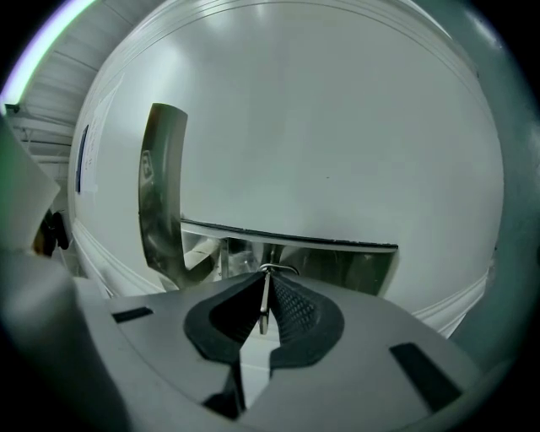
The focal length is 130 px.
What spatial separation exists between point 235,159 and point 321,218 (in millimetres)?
97

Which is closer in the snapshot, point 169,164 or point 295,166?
point 169,164

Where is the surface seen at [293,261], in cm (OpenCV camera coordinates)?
(2.2, 4.6, 11.2)

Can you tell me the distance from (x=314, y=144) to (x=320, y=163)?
0.058 ft

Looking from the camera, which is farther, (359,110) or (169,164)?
(359,110)

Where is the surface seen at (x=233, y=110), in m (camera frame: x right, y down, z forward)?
(-0.037, -0.102, 0.106)

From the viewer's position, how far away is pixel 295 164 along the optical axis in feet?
0.352

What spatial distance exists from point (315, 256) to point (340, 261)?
0.088ft

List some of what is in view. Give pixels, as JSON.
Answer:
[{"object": "key", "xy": [263, 308]}]

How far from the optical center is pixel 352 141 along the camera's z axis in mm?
98

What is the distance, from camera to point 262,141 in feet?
0.353

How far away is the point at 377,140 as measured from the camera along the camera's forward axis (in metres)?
0.094

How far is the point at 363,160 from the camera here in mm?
100

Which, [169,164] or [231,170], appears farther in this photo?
[231,170]

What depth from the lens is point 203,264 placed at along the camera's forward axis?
11.3cm

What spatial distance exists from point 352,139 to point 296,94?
7.0cm

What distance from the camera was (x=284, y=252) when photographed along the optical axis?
4.28 inches

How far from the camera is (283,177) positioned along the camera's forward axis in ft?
0.361
